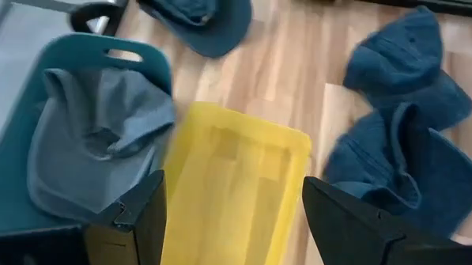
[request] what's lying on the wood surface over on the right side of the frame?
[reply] Dark blue fabric items
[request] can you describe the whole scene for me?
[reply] The camera looks down past dark gripper fingers at a wood-grain surface. An empty yellow bin sits in the middle, with a teal bin holding grey-blue cloth to its left. More dark blue fabric items lie at the top and on the right.
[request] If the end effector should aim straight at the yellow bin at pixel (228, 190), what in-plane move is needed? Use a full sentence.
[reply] For the TCP to aim directly at the yellow bin at pixel (228, 190), the required in-plane correction is 0.014 meters left and 0.154 meters down.
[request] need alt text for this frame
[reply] A wrist-camera view of plastic bins and blue fabric items on a wood-grain surface.
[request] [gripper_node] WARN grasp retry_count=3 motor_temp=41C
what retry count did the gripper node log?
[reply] The gripper node logged a retry count of 3.
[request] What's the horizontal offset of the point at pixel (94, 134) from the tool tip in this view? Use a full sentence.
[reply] Centering the tool tip on the point at pixel (94, 134) calls for a sideways translation of 0.211 meters left.
